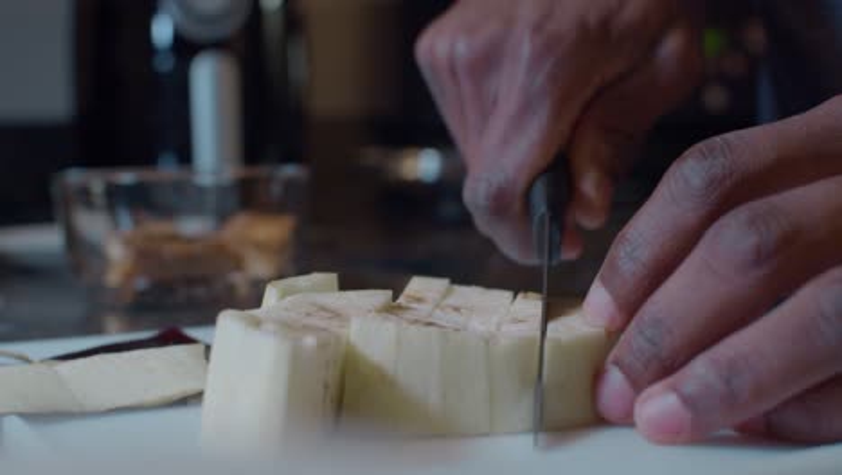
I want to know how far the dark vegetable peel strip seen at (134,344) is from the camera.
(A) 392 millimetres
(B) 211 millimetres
A
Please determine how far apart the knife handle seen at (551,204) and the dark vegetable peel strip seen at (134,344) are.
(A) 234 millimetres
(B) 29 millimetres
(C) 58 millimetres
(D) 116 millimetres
D
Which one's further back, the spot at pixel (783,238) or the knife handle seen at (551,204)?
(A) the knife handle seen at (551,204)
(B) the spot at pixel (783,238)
A
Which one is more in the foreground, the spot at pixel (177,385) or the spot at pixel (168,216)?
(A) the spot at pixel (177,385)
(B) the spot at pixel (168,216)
A
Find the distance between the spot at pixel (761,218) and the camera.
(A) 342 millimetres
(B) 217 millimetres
A
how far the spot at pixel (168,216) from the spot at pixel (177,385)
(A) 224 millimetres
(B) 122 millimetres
A
